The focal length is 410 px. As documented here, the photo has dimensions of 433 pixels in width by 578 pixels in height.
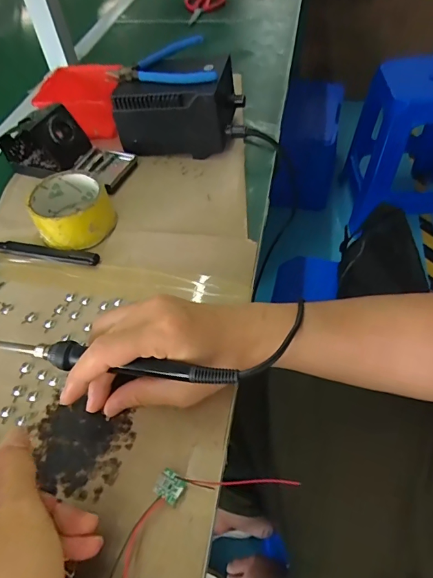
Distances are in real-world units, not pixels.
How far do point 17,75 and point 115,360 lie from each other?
1287mm

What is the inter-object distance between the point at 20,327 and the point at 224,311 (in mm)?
207

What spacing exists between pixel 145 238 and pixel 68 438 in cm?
22.2

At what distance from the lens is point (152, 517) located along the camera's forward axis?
0.934ft

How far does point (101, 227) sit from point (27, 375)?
0.575 ft

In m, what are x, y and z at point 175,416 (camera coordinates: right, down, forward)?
(-0.033, 0.102, 0.324)

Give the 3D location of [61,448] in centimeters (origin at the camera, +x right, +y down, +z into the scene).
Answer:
(-12.1, 12.4, 31.7)

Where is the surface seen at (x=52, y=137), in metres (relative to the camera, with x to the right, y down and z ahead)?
(-0.202, -0.186, 0.499)

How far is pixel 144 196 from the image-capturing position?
1.634ft

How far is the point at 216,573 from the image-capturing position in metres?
0.844

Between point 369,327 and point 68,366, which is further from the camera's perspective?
point 369,327

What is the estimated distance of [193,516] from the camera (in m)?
0.285

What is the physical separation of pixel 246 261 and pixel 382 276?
1.238 ft

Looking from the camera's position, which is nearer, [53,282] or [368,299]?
[368,299]

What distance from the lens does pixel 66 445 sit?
318mm

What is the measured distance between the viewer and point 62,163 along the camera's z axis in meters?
0.519

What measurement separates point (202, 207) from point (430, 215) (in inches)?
49.13

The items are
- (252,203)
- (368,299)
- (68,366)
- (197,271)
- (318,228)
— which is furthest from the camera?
(318,228)

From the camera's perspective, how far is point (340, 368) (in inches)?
13.82

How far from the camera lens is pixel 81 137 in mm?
536

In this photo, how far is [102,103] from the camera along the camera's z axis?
0.558 m

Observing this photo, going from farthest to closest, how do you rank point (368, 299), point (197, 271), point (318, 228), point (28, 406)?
point (318, 228) > point (197, 271) > point (368, 299) > point (28, 406)
